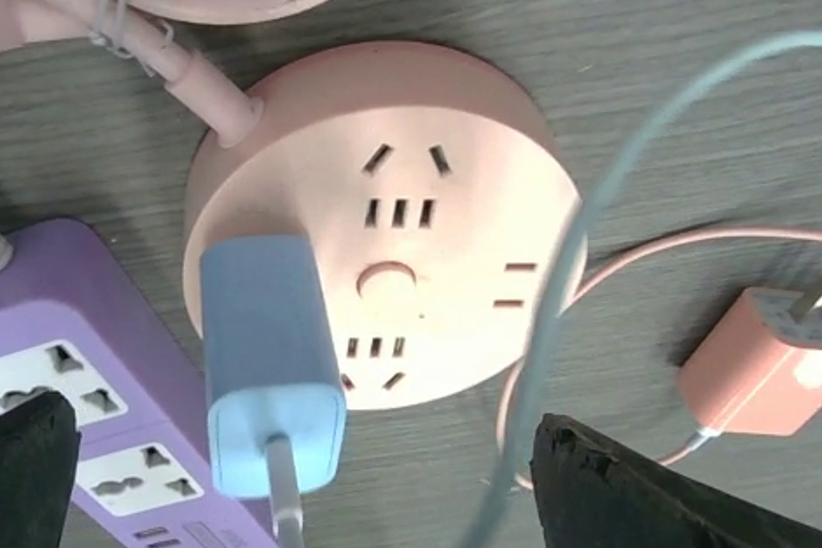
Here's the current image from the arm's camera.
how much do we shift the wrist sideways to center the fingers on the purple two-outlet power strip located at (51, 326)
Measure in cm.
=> 6.4 centimeters to the left
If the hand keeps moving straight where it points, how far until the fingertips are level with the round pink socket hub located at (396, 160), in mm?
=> about 50 millimeters
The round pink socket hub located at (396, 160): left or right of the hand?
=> right
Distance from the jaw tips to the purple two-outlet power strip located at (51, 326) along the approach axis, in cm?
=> about 3.9 centimeters
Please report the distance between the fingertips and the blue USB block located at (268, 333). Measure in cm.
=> about 1.9 centimeters
